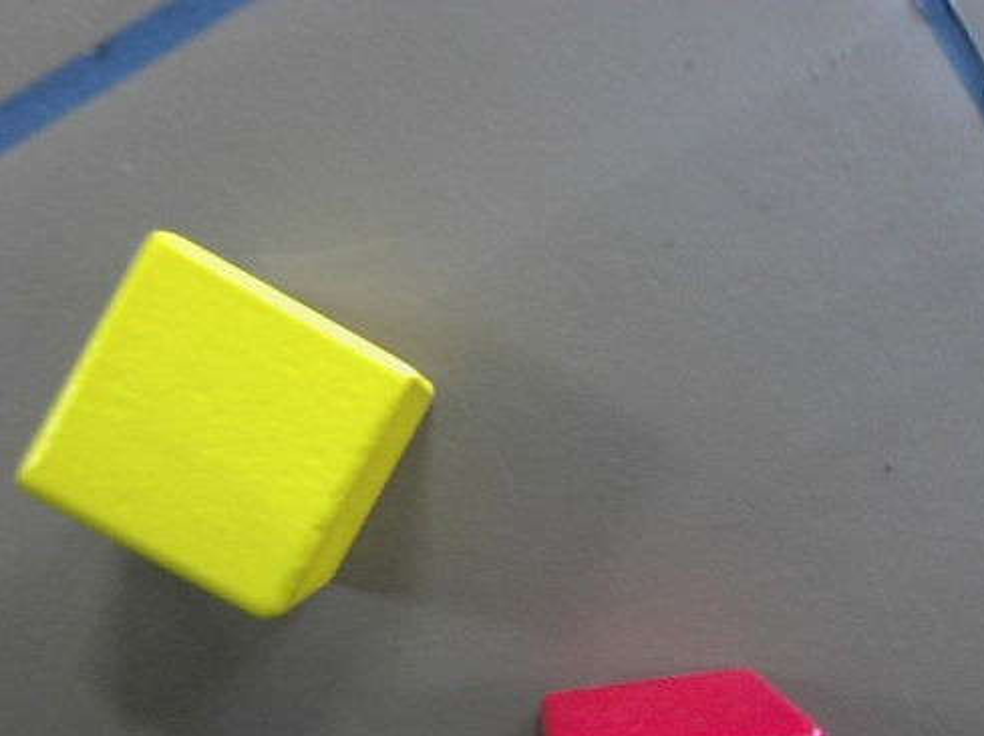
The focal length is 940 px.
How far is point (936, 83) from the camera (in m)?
0.207
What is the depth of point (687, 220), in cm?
20.5
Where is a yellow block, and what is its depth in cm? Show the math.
Location: (226, 431)
Edges: (83, 352), (369, 511)
Span in the image = √((369 - 83)² + (511 - 352)²) = 327 px
Actual span ≈ 5.5 cm
Distance from the camera = focal length × actual span / span in the image = 940 × 5.5 / 327 = 15.8 cm
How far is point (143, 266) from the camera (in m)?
0.155
